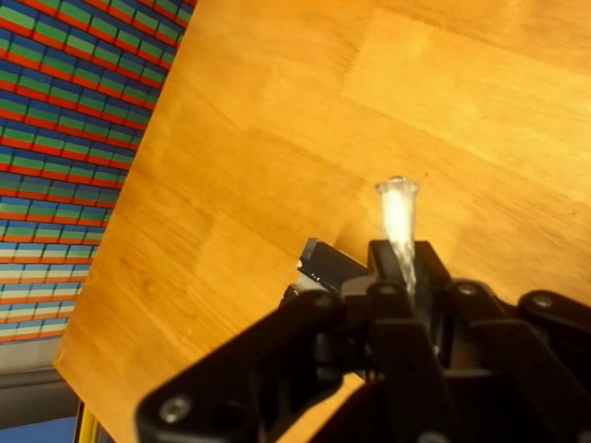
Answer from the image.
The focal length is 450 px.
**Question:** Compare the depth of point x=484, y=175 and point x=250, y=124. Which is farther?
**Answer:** point x=250, y=124

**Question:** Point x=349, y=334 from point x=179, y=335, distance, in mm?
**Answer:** 405

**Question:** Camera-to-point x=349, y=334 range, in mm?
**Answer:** 120

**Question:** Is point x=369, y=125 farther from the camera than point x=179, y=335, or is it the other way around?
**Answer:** point x=179, y=335

